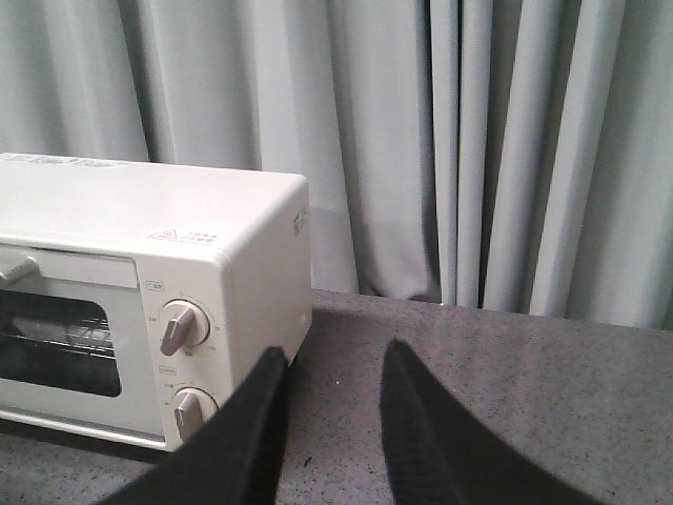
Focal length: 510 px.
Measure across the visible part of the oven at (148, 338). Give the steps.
Physical size ~ 26.7 cm
Edge pixels: (142, 445), (160, 164)
Apparent size = sqrt((160 - 142)**2 + (445 - 164)**2) = 282 px
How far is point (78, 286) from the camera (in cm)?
37.7
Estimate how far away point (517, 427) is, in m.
0.47
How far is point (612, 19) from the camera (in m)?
0.54
